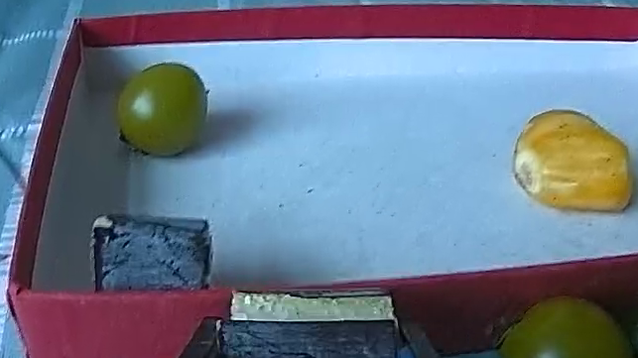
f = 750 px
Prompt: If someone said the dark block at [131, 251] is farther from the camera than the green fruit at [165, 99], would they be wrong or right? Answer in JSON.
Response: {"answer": "wrong"}

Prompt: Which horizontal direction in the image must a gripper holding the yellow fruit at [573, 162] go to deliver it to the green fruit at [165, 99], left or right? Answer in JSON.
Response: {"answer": "left"}

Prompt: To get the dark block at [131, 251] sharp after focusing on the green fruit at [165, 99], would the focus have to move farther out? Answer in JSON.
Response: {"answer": "no"}

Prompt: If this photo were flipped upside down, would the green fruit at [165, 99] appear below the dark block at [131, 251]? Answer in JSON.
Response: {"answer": "yes"}

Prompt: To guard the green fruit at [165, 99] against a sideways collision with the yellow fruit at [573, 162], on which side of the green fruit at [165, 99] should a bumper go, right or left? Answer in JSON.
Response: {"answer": "right"}

